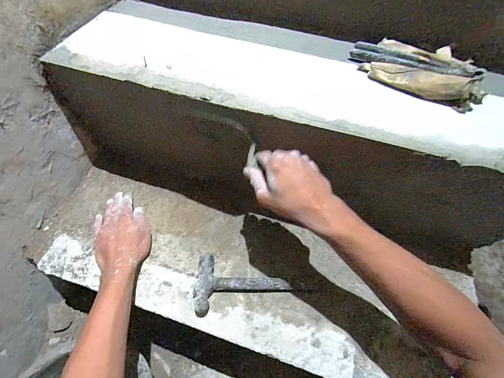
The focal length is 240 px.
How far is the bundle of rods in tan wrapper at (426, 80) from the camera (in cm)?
43.5
